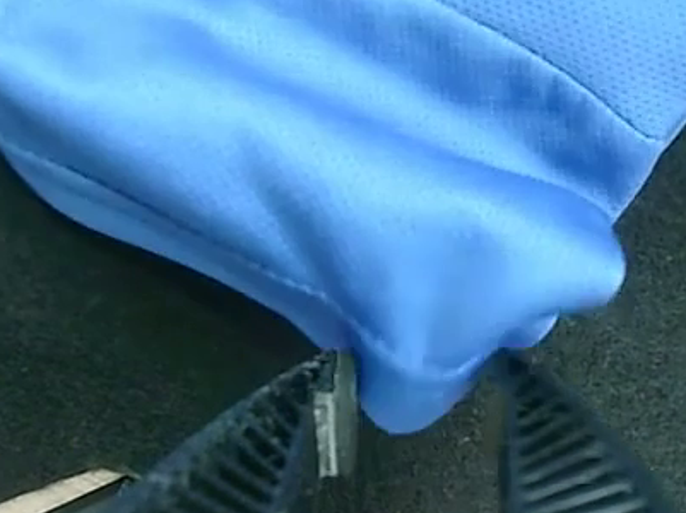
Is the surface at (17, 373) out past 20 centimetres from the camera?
no
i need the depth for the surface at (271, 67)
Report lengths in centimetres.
13.0 centimetres
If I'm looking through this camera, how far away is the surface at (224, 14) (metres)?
0.132 metres
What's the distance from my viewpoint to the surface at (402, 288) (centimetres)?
12.4 centimetres
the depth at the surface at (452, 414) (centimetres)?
17.3 centimetres
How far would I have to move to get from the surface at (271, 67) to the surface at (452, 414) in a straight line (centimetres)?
8.8 centimetres
